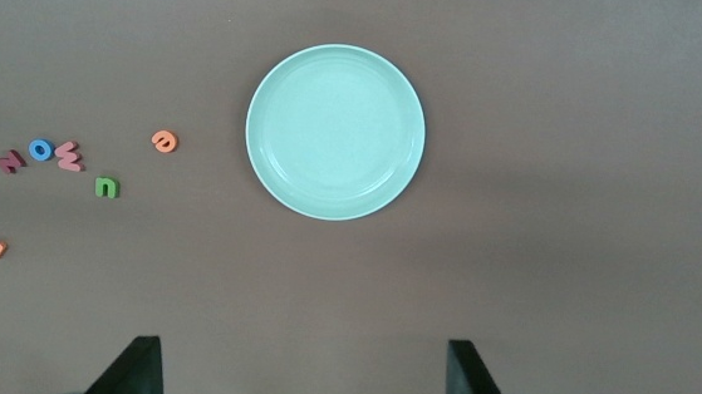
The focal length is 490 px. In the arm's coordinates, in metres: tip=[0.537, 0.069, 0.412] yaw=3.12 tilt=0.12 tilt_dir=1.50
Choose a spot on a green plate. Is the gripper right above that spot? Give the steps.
Green plate: pixel (335, 132)
Spot straight below the gripper: (330, 142)
Error right in the picture ≈ 0.007 m
Error up in the picture ≈ 0.011 m
Picture right, in the arm's axes = (cos(yaw), sin(yaw)) = (cos(3.12), sin(3.12)) = (-1.000, 0.022)
Picture up, in the arm's axes = (-sin(yaw), cos(yaw)) = (-0.022, -1.000)
Move = error right × picture right + error up × picture up = 0.007 × (-1.000, 0.022) + 0.011 × (-0.022, -1.000) = (-0.007, -0.011) m
Goal = tip + move = (0.537, 0.069) + (-0.007, -0.011) = (0.530, 0.058) m
Length of the move = √((-0.007)² + (-0.011)²) = 0.013 m
Lined up (within 0.02 m)? 0.013 < 0.02, so yes
